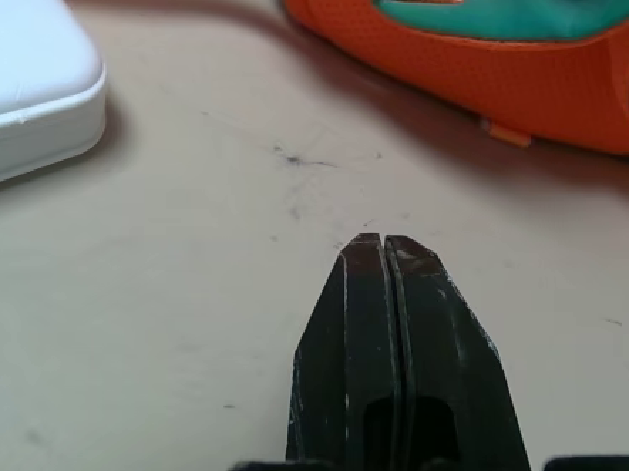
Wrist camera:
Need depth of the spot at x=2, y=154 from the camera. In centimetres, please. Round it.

15 cm.

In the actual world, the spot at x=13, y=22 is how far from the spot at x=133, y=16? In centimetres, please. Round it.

7 cm.

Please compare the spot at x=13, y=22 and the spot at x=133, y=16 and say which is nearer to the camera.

The spot at x=13, y=22.

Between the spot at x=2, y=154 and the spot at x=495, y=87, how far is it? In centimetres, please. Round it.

18 cm.

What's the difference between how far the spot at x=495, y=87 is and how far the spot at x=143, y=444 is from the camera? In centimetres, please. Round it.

9 cm.

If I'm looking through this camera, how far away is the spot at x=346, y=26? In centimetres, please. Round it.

23 cm.

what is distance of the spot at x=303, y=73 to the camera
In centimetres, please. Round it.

23 cm.

